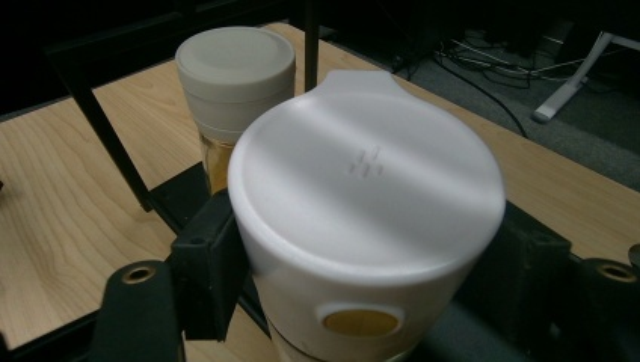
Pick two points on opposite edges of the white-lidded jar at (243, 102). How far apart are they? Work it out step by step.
Physical size ≈ 5.2 cm
Endpoints: (191, 117), (293, 89)
Size in the image = √((293 − 191)² + (117 − 89)²) = 106 px
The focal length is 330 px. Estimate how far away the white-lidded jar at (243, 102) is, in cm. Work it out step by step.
Distance from the camera = focal length × physical size / size in the image = 330 × 5.2 / 106 = 16.2 cm
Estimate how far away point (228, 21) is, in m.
0.245
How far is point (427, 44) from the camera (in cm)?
161.4
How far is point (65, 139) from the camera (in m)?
0.328
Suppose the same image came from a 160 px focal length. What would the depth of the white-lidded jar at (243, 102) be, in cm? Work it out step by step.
Distance from the camera = focal length × physical size / size in the image = 160 × 5.2 / 106 = 7.8 cm
